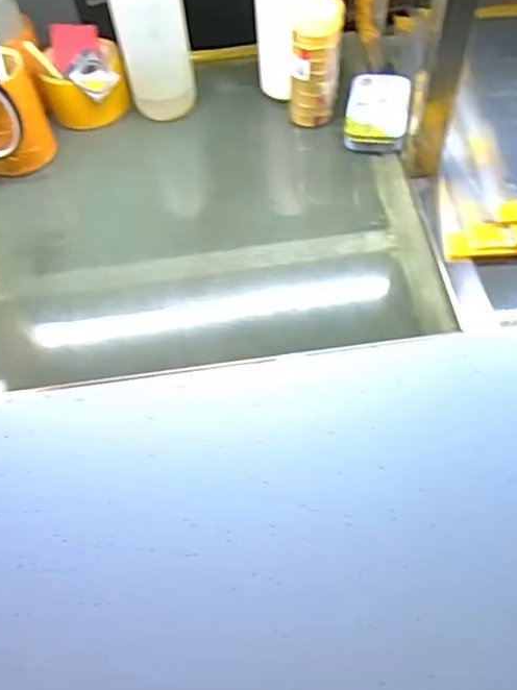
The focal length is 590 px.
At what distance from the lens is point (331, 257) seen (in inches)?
22.44

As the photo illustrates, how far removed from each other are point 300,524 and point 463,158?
1.374 ft

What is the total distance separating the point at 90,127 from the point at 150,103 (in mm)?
76

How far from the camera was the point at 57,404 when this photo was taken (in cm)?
48.6

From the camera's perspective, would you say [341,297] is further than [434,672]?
Yes

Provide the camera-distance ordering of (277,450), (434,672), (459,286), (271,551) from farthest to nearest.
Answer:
1. (459,286)
2. (277,450)
3. (271,551)
4. (434,672)

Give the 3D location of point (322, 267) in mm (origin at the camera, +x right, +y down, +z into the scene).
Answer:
(61, -73, 562)

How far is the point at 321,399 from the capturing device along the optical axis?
476mm

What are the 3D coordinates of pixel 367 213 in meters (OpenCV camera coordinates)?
(0.109, -0.131, 0.601)

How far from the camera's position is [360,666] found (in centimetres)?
36.5

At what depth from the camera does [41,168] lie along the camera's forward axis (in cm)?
67.6

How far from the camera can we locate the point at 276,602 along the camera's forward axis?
39.3 cm

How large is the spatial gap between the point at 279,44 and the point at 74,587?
0.588 metres

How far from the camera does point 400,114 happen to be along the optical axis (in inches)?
25.34

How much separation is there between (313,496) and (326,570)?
0.053 metres

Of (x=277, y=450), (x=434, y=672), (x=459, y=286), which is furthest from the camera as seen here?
(x=459, y=286)

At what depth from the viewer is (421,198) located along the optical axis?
598 millimetres

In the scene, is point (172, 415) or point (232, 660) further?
point (172, 415)

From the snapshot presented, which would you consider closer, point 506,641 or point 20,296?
point 506,641

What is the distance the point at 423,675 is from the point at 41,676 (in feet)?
0.809

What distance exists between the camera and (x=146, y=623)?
0.387 metres

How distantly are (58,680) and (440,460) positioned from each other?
12.18 inches

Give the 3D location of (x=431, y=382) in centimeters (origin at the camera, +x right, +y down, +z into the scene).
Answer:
(14.2, 3.1, 48.4)
